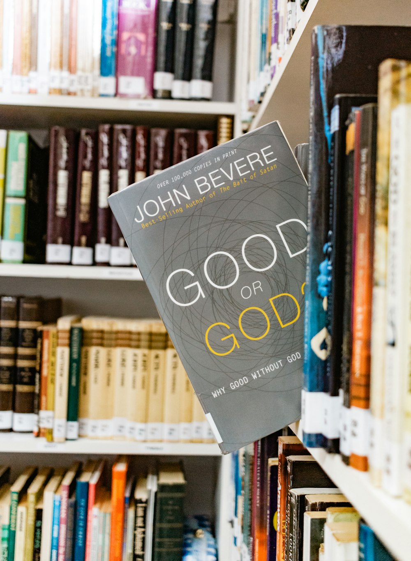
From end to end, how long is the green book spine at 74,382?
A: 19.9 centimetres
B: 13.0 centimetres
Answer: A
longest dimension the beige book spine at 157,382
A: 10.4 centimetres
B: 86.2 centimetres
C: 21.0 centimetres
D: 42.6 centimetres
Answer: C
How wide is the green book spine at 74,382, for grasping purposes?
Answer: 1.8 centimetres.
Depth to the brown leather book at 103,195, please.
A: 1032.5 centimetres
B: 238.7 centimetres
C: 114.8 centimetres
D: 496.5 centimetres
Answer: C
What's the z-distance of the beige book spine at 157,382 from the camera?
A: 13.7 centimetres
B: 114.7 centimetres
C: 56.4 centimetres
D: 27.8 centimetres
Answer: B
What would you say the width of the beige book spine at 157,382 is?
A: 5.2 centimetres
B: 2.6 centimetres
Answer: B
Can u tell how long the brown leather book at 103,195 is
A: 183.7 centimetres
B: 93.9 centimetres
C: 24.5 centimetres
D: 48.0 centimetres
Answer: C
Estimate depth: the green book spine at 74,382.
A: 113.5 centimetres
B: 64.2 centimetres
Answer: A
